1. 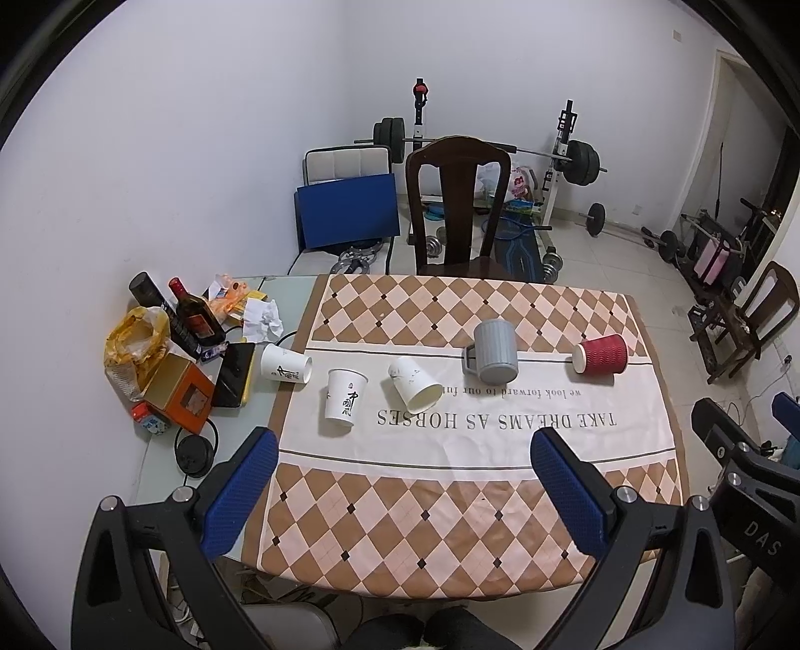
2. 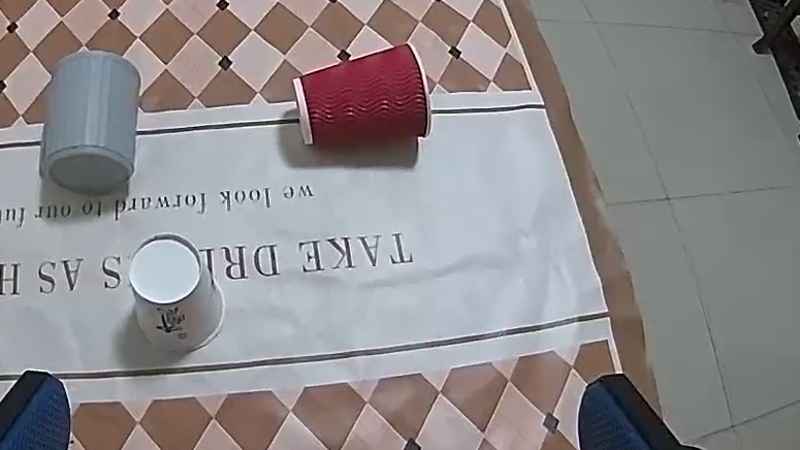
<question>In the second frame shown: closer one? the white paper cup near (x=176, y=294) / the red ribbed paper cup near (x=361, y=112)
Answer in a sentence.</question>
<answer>I'd say the white paper cup.</answer>
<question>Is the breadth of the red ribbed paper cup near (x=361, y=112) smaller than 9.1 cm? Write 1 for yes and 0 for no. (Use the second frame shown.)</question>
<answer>0</answer>
